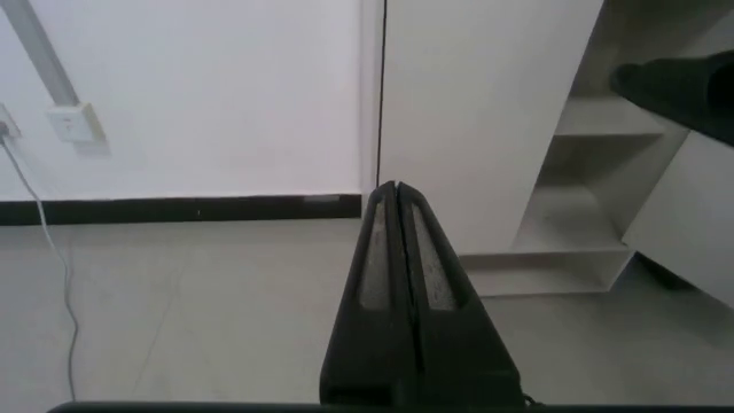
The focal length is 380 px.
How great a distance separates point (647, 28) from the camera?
0.719 meters

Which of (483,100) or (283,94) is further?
(283,94)

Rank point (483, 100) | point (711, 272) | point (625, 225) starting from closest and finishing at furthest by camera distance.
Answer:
point (483, 100) < point (711, 272) < point (625, 225)

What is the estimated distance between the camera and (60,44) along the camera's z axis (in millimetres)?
731

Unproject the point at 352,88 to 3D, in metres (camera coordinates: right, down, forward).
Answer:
(-0.023, -0.270, 0.821)

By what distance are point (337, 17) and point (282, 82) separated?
175 millimetres

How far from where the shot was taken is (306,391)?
2.311 ft

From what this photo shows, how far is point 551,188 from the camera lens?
92.9 cm

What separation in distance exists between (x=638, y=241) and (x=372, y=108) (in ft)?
2.099

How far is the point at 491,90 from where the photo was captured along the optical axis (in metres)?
0.543

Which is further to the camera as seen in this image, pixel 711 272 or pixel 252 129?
pixel 252 129

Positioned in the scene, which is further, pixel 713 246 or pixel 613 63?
pixel 613 63

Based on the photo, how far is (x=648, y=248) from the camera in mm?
750

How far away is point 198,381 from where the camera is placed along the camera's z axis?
0.712m

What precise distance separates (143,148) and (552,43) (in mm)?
858

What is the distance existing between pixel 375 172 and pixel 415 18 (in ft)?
0.755

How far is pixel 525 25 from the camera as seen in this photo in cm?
49.2

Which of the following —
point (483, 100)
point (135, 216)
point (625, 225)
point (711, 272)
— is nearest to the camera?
point (483, 100)

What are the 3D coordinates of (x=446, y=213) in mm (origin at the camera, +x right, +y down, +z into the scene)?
(152, 4, 682)

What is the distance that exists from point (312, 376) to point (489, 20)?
0.643 metres

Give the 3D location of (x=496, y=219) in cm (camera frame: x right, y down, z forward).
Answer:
(25.2, 1.5, 70.6)

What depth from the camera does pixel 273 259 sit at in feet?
3.011

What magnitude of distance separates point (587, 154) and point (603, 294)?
34.4cm
